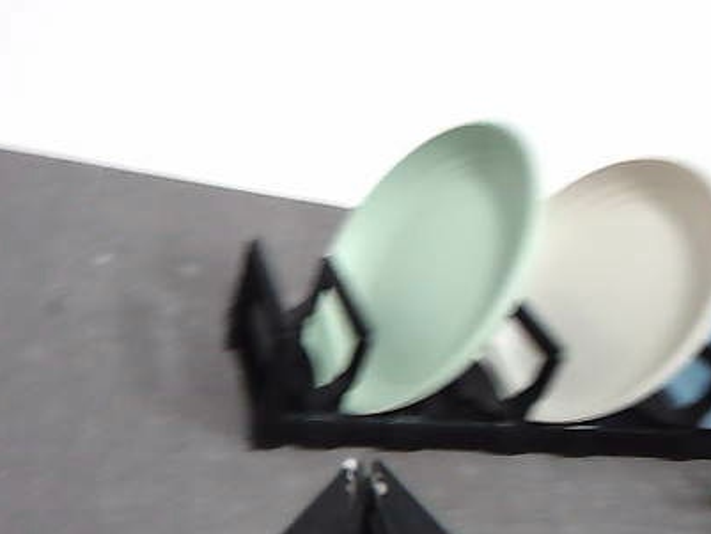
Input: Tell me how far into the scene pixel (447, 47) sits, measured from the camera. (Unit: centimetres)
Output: 82.9cm
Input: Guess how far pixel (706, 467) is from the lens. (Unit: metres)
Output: 0.579m
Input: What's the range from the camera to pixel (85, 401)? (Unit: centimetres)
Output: 46.7cm
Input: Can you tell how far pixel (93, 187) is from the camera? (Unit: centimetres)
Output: 74.4cm
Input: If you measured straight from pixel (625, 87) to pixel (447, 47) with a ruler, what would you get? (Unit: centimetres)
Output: 20.8cm
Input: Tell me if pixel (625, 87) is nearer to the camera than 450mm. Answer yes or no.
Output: no
